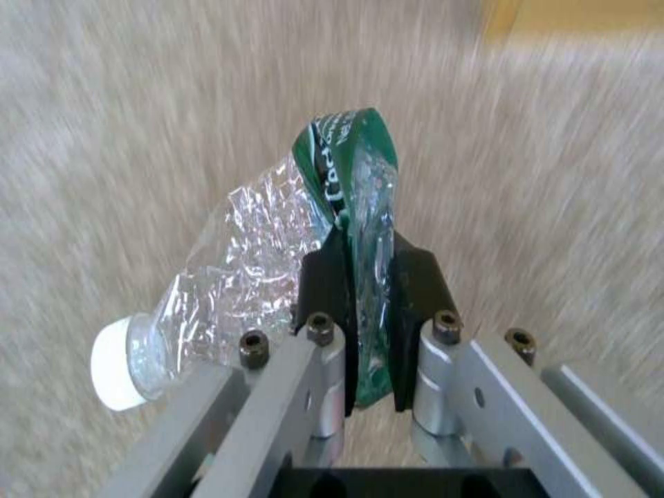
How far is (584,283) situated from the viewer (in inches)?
10.11

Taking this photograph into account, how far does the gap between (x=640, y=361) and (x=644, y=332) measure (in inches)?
0.67

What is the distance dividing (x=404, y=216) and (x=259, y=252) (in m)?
0.131

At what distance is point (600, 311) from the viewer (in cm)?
25.5

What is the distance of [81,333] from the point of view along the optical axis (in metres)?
0.283

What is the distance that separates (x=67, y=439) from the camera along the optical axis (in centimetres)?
27.5

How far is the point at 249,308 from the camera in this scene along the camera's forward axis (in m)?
0.153

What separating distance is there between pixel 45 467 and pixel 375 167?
0.331 m

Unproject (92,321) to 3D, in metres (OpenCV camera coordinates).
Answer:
(-0.204, 0.046, 0.282)

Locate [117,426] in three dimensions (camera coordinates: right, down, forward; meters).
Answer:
(-0.177, 0.109, 0.274)

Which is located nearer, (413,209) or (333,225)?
(333,225)

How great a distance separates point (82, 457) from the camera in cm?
27.2

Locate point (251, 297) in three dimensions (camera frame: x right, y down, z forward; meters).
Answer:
(-0.038, 0.017, 0.155)

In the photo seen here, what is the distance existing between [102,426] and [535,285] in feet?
1.184

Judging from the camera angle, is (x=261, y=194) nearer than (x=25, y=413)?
Yes

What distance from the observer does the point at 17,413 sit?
0.927 feet

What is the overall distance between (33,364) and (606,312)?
46.9 centimetres

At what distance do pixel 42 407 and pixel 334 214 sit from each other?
310 mm

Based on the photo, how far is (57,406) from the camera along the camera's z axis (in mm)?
281

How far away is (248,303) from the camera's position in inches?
6.08
